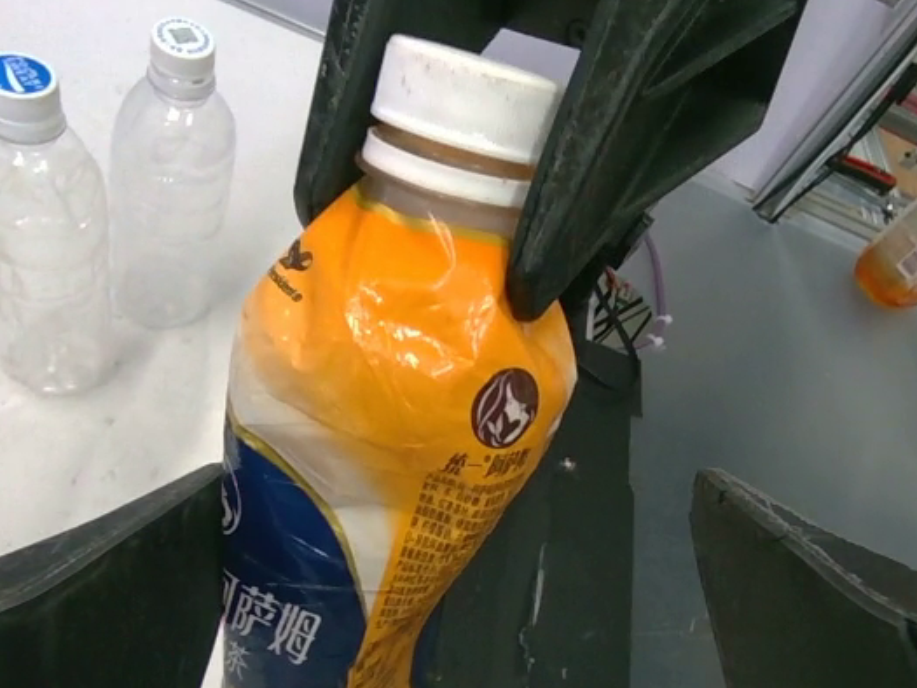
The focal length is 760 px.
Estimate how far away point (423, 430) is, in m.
0.112
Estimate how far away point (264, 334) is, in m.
0.114
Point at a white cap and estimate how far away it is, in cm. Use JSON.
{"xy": [14, 79], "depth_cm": 30.7}
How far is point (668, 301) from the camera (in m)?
0.728
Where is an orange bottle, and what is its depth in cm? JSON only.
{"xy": [910, 264], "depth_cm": 81.3}
